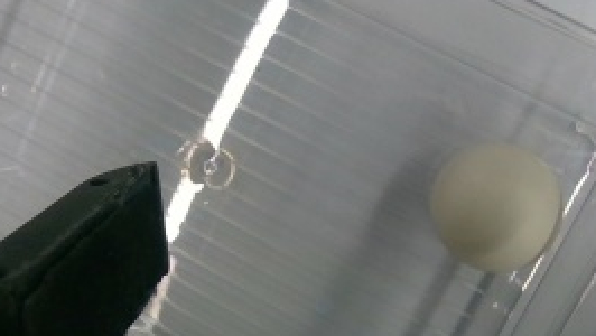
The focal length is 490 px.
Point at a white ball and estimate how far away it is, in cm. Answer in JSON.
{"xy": [494, 196], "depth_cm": 17.1}
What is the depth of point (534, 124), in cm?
17.2
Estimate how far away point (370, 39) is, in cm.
17.7
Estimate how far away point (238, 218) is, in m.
0.186
